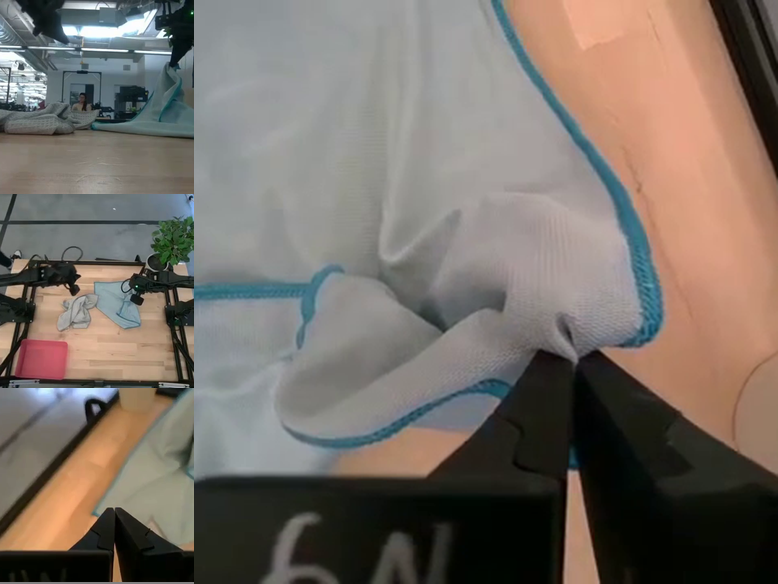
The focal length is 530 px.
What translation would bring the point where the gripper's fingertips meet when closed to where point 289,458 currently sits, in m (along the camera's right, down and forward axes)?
(-0.108, 0.058, 0.141)

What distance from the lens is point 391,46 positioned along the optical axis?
279 mm

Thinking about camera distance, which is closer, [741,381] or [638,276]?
[638,276]

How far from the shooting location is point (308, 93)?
0.879 ft

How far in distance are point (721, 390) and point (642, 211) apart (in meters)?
0.123

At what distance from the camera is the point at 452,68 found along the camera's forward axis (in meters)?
0.287

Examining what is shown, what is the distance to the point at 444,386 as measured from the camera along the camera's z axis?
5.02 inches

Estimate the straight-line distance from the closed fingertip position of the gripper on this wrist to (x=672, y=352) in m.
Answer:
0.229

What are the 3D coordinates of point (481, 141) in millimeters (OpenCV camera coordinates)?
(-2, -81, 285)

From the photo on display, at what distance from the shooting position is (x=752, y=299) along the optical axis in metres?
0.332

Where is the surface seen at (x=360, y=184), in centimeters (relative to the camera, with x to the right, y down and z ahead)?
(-6.3, -5.5, 27.2)

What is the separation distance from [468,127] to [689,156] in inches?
5.57

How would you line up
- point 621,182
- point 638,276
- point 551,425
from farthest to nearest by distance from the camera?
point 621,182, point 638,276, point 551,425

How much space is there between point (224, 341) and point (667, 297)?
242 mm

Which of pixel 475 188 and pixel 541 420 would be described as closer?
pixel 541 420

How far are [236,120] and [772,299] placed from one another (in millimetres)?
329

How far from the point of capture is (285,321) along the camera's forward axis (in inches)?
10.15

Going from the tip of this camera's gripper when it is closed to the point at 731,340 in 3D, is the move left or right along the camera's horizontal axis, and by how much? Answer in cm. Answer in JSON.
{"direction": "right", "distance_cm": 14.0}

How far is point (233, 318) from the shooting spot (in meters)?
0.253

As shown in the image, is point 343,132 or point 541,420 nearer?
point 541,420

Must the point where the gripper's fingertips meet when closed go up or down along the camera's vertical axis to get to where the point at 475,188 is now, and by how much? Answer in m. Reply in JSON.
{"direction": "up", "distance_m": 0.072}

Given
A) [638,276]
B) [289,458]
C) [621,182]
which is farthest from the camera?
[621,182]

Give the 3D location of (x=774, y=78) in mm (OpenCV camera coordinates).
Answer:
(185, -137, 328)

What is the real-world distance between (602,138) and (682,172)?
5.8 centimetres

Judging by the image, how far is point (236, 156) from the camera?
258 millimetres

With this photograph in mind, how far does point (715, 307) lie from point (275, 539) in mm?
329

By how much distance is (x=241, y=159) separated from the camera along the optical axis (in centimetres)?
25.9
